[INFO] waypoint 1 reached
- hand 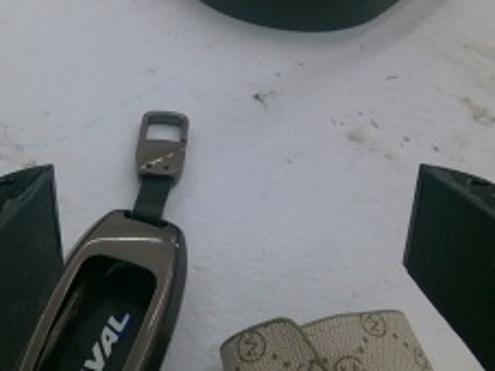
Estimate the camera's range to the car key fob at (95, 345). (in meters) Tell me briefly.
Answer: About 0.137 m.
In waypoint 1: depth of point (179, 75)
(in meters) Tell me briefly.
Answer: I'd say 0.244 m.
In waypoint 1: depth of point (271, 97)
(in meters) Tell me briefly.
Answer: Depth: 0.244 m.
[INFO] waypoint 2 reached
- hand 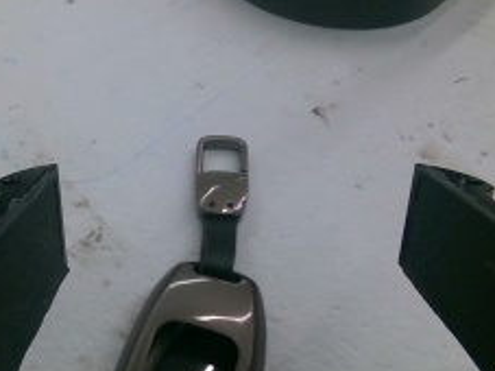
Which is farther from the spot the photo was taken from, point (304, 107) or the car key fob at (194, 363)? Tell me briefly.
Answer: Point (304, 107) is farther.
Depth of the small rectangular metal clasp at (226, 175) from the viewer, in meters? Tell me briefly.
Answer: It's roughly 0.188 m from the lens.
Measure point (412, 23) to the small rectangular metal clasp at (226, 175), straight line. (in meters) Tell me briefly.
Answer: About 0.161 m.
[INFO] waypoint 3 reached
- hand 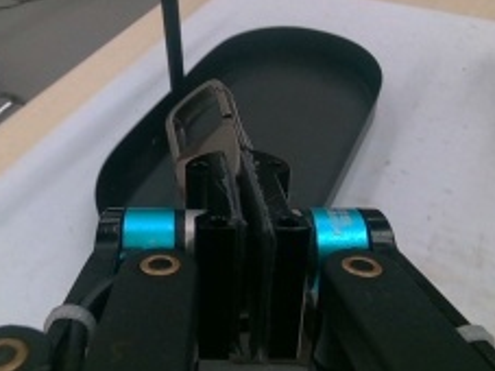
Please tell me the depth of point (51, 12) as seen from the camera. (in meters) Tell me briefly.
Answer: Maybe 1.869 m.
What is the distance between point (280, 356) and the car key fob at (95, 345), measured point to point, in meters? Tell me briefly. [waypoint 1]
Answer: That's roughly 0.055 m.
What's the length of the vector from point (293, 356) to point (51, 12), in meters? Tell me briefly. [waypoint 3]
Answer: I get 2.099 m.
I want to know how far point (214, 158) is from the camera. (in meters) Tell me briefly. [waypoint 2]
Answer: About 0.202 m from the camera.
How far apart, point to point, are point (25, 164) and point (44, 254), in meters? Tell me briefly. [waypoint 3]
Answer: The distance is about 0.098 m.
